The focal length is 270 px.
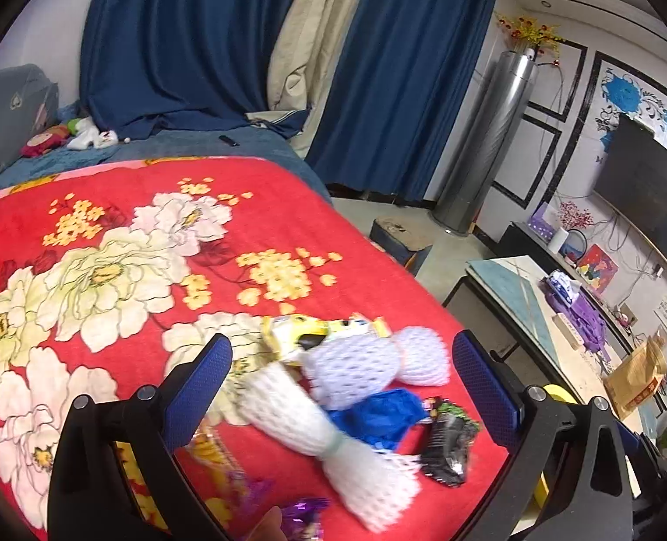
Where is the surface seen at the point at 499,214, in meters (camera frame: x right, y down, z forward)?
(1.527, -0.510, 2.116)

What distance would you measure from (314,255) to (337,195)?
179.2cm

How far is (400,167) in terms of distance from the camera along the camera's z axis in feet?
6.56

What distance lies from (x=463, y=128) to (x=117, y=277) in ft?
8.42

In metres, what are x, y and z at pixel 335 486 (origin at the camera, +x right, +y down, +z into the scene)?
(0.001, 0.136, 0.129)

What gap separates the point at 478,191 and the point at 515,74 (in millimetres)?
1138

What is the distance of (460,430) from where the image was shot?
175mm

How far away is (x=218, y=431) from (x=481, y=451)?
0.726 ft

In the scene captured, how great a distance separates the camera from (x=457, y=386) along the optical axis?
240 millimetres

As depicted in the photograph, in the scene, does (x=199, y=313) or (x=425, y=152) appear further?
(x=425, y=152)

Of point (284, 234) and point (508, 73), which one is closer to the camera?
point (284, 234)

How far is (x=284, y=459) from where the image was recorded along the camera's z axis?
0.480 ft

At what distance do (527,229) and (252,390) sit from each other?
215.2 cm

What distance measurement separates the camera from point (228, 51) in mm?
1016

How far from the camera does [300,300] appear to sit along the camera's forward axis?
0.893ft

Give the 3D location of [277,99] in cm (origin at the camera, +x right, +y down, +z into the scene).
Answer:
(-31.3, -93.8, 124.5)

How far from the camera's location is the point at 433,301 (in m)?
0.34

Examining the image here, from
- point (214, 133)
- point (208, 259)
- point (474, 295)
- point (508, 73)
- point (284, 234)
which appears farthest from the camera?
point (508, 73)

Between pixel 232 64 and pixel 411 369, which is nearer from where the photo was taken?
pixel 411 369

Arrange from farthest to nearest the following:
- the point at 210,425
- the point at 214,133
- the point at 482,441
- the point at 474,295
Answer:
the point at 214,133, the point at 474,295, the point at 482,441, the point at 210,425

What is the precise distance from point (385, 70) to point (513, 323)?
5.488 ft

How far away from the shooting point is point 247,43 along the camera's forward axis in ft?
3.27

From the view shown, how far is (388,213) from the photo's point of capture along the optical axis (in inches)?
82.70
